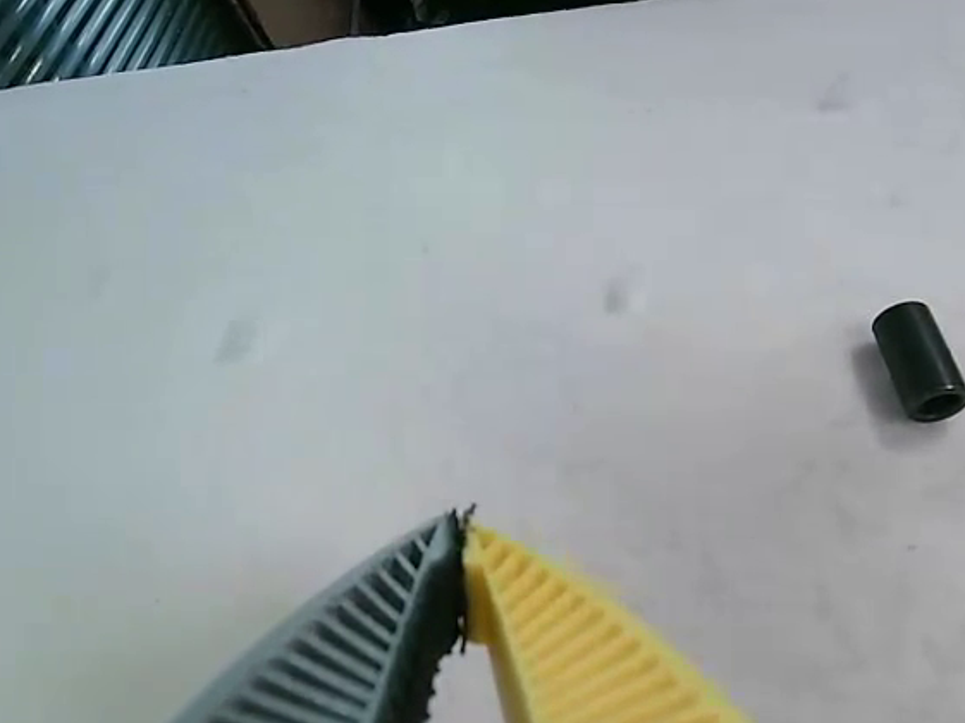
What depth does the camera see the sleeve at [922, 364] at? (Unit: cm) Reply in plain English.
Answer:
The sleeve at [922, 364] appears at a camera distance of 23.0 centimetres.
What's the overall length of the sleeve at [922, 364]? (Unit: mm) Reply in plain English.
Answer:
At full length, the sleeve at [922, 364] measures close to 37 millimetres.
